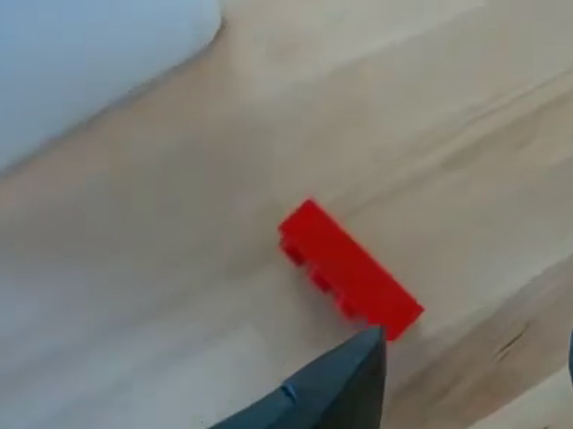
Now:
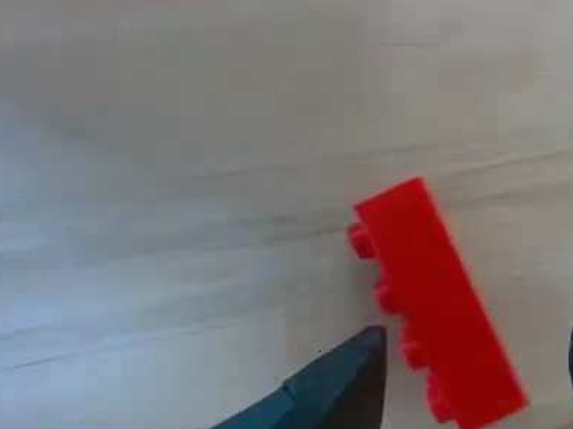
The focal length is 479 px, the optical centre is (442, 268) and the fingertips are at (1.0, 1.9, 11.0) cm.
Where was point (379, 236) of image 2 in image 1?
[301, 242]
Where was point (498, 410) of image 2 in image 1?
[410, 319]
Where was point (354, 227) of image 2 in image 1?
[283, 241]
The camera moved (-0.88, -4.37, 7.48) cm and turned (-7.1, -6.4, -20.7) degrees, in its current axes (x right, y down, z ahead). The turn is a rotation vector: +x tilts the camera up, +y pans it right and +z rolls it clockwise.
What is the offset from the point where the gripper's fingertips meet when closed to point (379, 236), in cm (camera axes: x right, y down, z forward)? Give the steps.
In image 1: (301, 242)
Lens distortion: small
Corrected for the turn = (301, 242) rotated by (7.1, 6.4, 20.7) degrees = (383, 146)
Parallax in y = 146 - 236 = -90 px
Pixels from centre = 146 - 268 = -122 px
Depth = (focal length · move down - pixels from centre · move ahead) / parallax = (479 · (-4.37) - (-122) · 7.48) / (-90) = (-2093.23 - (-912.56)) / (-90) = -1180.67 / (-90) = 13.1 cm
Right of the camera = (x - centre x) · depth / focal length = (379 - 442) · 13.1 / 479 = -1.7 cm
Down from the camera = (y - centre y) · depth / focal length = (236 - 268) · 13.1 / 479 = -0.9 cm
From the fingertips = (right, down, depth) - fingertips = (-1.7, -0.9, 13.1) - (1.0, 1.9, 11.0) = (-2.7, -2.8, 2.1) cm
Between the fingers? no
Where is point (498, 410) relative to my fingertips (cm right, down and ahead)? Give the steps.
In image 1: (410, 319)
Lens distortion: small
Corrected for the turn = (410, 319) rotated by (7.1, 6.4, 20.7) degrees = (457, 256)
Parallax in y = 256 - 410 = -154 px
Pixels from centre = 256 - 268 = -12 px
Depth = (focal length · move down - pixels from centre · move ahead) / parallax = (479 · (-4.37) - (-12) · 7.48) / (-154) = (-2093.23 - (-89.76)) / (-154) = -2003.47 / (-154) = 13.0 cm
Right of the camera = (x - centre x) · depth / focal length = (498 - 442) · 13.0 / 479 = 1.5 cm
Down from the camera = (y - centre y) · depth / focal length = (410 - 268) · 13.0 / 479 = 3.9 cm
From the fingertips = (right, down, depth) - fingertips = (1.5, 3.9, 13.0) - (1.0, 1.9, 11.0) = (0.5, 2.0, 2.0) cm
Between the fingers? no
